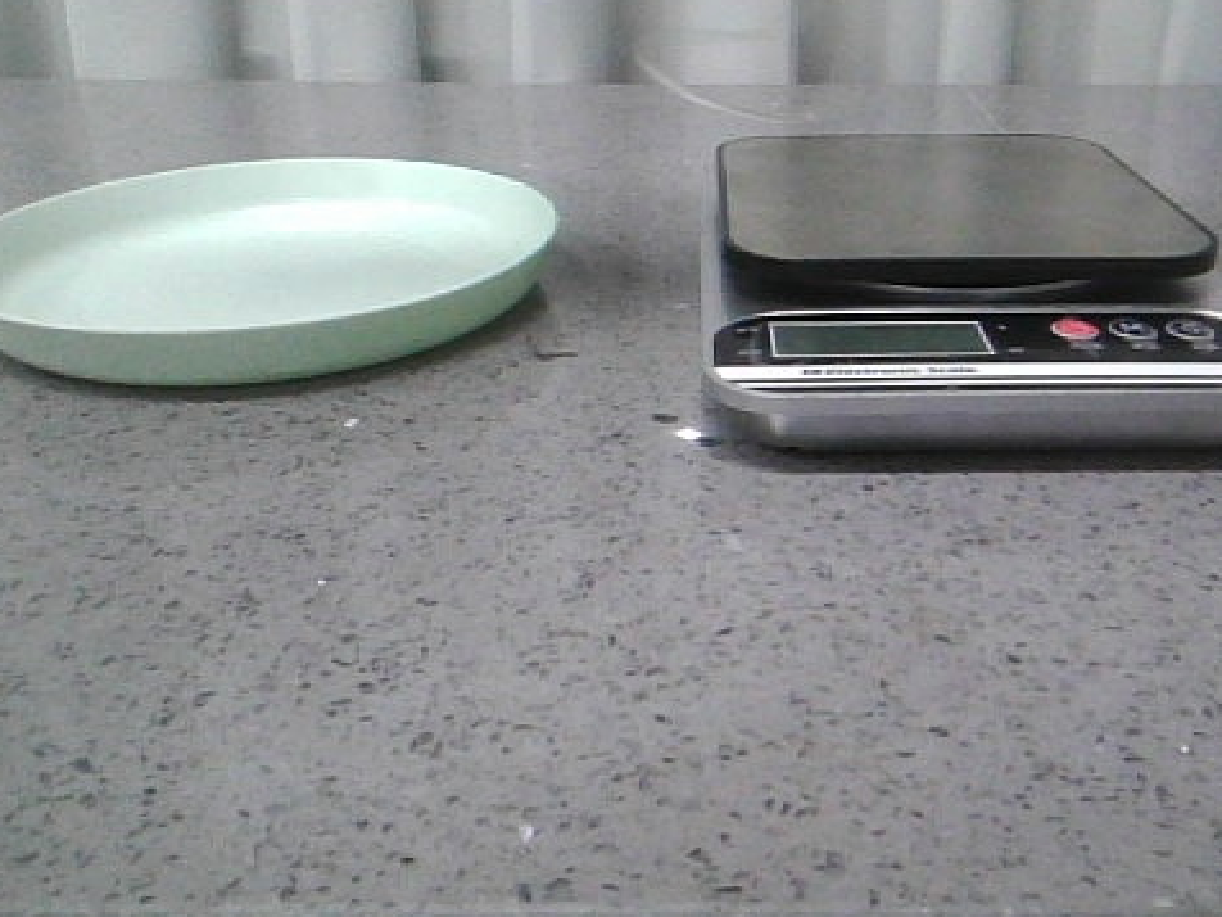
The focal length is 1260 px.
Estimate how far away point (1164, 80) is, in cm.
76.6
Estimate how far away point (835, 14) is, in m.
0.82
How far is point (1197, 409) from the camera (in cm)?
28.9
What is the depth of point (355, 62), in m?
0.76
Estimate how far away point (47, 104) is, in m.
0.84
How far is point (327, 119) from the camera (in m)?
0.77
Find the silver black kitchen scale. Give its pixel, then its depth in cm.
(930, 270), 33.1 cm
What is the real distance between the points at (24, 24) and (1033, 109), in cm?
65.5
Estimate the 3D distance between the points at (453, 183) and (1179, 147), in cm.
49.2
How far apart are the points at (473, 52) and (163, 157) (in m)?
0.20
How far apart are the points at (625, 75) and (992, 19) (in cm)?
23.9
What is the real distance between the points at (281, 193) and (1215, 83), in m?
0.56
